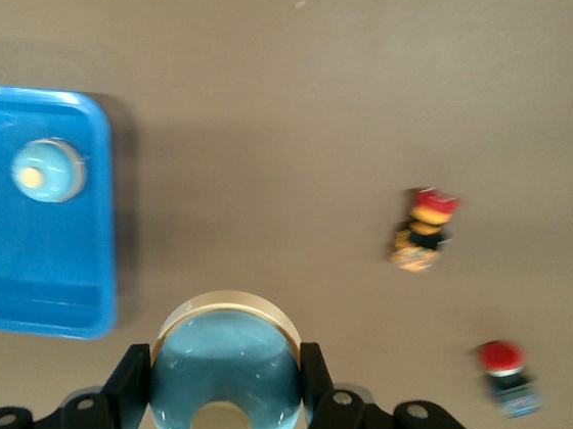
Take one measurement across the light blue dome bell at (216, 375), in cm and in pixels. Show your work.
Real size: about 5.4 cm
Endpoints: (151, 375), (298, 375)
Apparent size = 298 - 151 = 147 px
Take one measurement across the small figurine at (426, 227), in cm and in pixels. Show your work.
Real size: about 8.0 cm
Endpoints: (407, 269), (442, 194)
Apparent size = sqrt((442 - 407)^2 + (269 - 194)^2) = 83 px
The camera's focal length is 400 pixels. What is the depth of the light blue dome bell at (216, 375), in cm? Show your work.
Depth = focal length * real size / apparent size = 400 * 5.4 / 147 = 14.7 cm
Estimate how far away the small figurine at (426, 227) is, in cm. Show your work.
Depth = focal length * real size / apparent size = 400 * 8.0 / 83 = 38.6 cm
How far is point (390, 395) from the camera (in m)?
0.464
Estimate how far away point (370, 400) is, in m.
0.467
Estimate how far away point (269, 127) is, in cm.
38.4
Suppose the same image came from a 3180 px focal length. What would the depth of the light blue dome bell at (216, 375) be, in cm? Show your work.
Depth = focal length * real size / apparent size = 3180 * 5.4 / 147 = 116.8 cm
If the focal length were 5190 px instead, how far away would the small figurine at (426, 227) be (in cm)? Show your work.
Depth = focal length * real size / apparent size = 5190 * 8.0 / 83 = 500.2 cm
